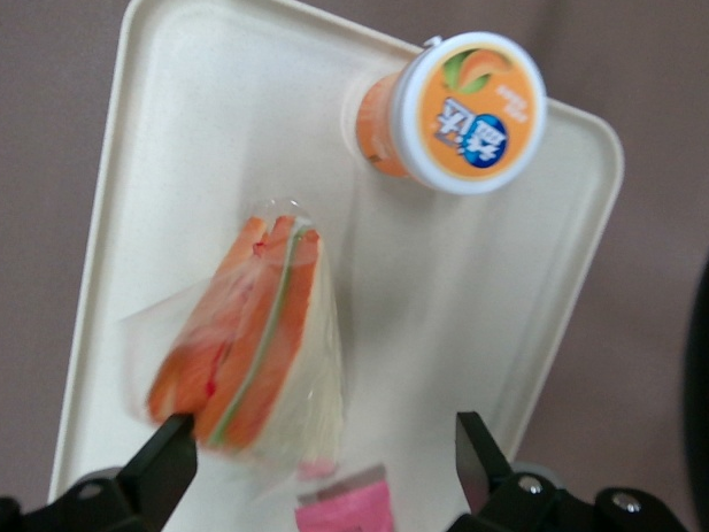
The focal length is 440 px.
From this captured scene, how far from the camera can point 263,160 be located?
219 millimetres

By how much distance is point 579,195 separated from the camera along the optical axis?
0.262 metres

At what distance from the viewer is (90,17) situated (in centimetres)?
19.0

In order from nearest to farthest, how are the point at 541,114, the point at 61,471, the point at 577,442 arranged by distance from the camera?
the point at 541,114 → the point at 61,471 → the point at 577,442

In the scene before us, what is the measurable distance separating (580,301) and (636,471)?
0.528 feet

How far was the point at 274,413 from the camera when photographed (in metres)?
0.148

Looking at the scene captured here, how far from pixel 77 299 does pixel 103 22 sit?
129 millimetres

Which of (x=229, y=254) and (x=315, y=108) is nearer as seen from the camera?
(x=229, y=254)

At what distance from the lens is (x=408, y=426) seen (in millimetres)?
278

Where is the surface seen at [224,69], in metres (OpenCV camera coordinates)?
(-0.060, -0.091, 0.205)

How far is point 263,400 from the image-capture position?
14.5 centimetres

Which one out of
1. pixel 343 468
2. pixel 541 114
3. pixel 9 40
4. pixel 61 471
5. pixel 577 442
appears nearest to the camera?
pixel 541 114

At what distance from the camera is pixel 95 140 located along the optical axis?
0.664 feet

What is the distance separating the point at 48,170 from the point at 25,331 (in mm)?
81

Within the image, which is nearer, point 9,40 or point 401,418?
point 9,40

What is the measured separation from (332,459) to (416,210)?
0.159 meters

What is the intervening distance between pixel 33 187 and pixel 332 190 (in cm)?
13.8

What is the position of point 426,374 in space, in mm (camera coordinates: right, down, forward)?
(45, 66, 272)

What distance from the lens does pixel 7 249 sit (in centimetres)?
20.6

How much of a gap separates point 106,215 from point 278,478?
0.178 meters

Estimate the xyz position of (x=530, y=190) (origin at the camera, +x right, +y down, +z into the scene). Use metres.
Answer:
(0.102, -0.044, 0.254)

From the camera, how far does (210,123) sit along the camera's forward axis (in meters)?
0.210

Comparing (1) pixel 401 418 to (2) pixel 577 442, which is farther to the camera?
(2) pixel 577 442
